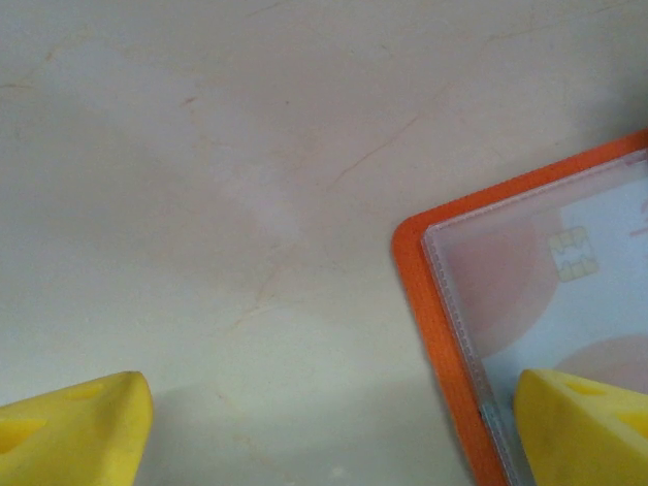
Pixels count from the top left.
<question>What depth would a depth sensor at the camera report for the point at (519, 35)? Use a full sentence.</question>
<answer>The distance from the camera to the point at (519, 35) comes out to 10.0 centimeters.</answer>
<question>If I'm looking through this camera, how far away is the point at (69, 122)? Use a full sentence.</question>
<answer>From the lens, the point at (69, 122) is about 11.1 centimeters away.</answer>
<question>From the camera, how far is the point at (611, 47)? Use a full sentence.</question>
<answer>The camera sees the point at (611, 47) at a depth of 9.8 centimeters.</answer>
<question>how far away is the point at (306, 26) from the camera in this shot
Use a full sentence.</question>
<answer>Judging by eye, the point at (306, 26) is 10.5 centimeters from the camera.</answer>
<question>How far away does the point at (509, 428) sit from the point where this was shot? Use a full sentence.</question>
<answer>The point at (509, 428) lies at roughly 10.0 centimeters from the camera.</answer>
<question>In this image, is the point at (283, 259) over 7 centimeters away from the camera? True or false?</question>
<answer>true</answer>
